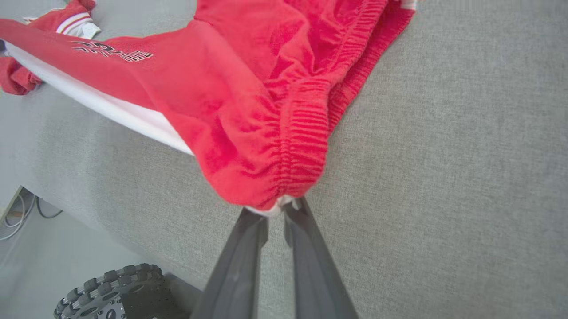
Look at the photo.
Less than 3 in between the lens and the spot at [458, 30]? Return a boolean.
False
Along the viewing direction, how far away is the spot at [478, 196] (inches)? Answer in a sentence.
In this image, the depth of the spot at [478, 196] is roughly 5 in.
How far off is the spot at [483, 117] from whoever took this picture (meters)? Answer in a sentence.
From the lens, the spot at [483, 117] is about 0.13 m away.
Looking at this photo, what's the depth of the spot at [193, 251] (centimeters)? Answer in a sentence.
The spot at [193, 251] sits 18 cm from the camera.
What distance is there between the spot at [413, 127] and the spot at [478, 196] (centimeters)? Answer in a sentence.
From the spot at [413, 127] to the spot at [478, 196] it is 5 cm.
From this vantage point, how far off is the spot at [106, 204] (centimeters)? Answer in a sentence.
From the lens, the spot at [106, 204] is about 22 cm away.
